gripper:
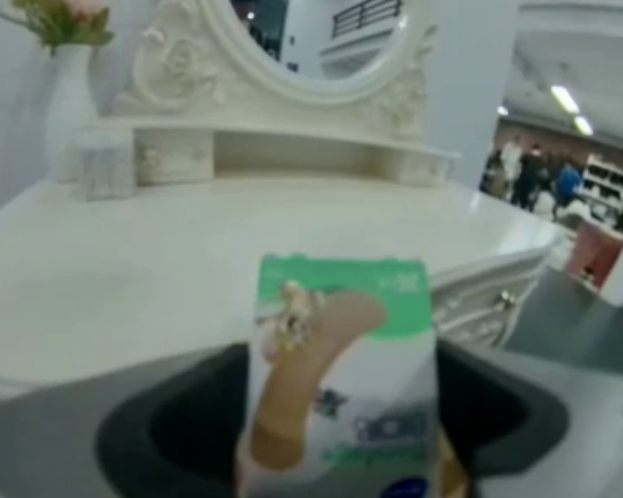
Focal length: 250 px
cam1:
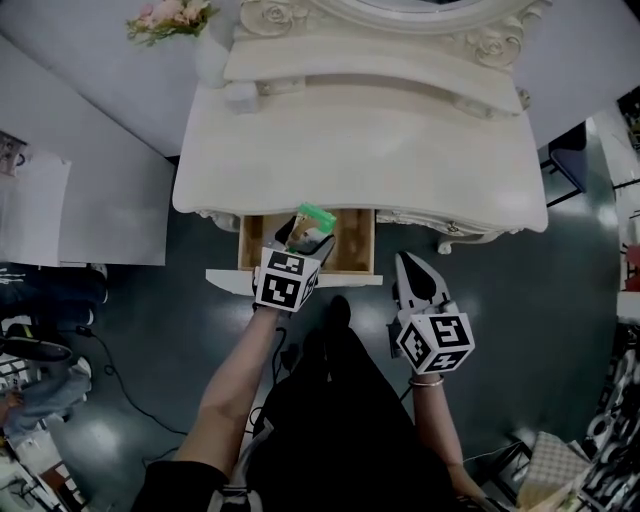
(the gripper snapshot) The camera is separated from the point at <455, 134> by twenty-eight inches.
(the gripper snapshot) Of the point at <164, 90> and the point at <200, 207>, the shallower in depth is the point at <200, 207>.
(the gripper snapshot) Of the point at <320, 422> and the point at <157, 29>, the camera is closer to the point at <320, 422>.
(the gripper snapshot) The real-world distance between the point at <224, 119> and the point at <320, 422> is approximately eighteen inches.
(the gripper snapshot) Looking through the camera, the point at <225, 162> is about seventeen inches away.
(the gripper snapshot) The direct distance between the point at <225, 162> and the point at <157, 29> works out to ten inches.
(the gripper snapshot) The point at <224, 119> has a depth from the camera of sixteen inches.
